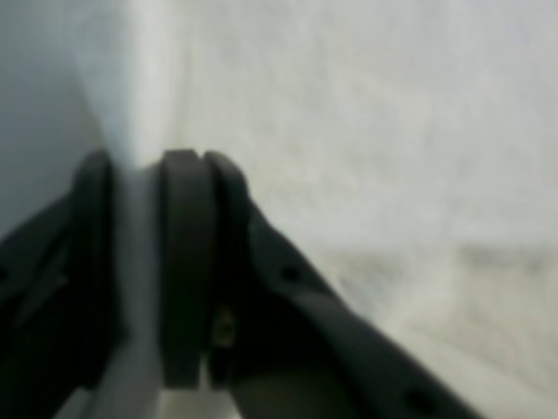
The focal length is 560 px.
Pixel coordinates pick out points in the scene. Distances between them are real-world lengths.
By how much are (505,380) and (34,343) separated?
0.459 feet

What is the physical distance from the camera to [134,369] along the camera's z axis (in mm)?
97

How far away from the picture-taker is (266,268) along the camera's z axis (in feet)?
0.289

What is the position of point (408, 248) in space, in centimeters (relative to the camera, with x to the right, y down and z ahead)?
(3.3, 1.1, 16.0)

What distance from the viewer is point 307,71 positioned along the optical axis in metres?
0.153

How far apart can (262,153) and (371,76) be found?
0.041m

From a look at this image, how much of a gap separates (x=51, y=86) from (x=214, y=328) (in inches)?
2.56

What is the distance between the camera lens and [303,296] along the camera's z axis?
0.082 meters

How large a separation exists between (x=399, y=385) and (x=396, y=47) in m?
0.121

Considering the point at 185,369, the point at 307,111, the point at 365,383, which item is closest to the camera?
the point at 365,383

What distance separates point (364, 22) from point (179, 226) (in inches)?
3.83

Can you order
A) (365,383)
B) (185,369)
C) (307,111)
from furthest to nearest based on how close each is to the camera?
(307,111) → (185,369) → (365,383)

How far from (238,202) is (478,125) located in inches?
4.17

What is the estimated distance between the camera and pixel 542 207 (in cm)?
18.5

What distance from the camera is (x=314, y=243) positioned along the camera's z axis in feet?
0.480

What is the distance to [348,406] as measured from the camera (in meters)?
0.067

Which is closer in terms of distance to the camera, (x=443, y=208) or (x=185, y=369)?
(x=185, y=369)

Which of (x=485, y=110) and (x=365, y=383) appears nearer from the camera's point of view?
(x=365, y=383)

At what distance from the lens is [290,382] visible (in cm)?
8.1

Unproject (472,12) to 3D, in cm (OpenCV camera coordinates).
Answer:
(5.6, -5.9, 18.5)

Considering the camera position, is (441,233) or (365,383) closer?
(365,383)

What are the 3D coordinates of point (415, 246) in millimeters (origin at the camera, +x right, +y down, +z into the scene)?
(35, 10, 161)

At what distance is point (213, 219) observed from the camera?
0.095 meters
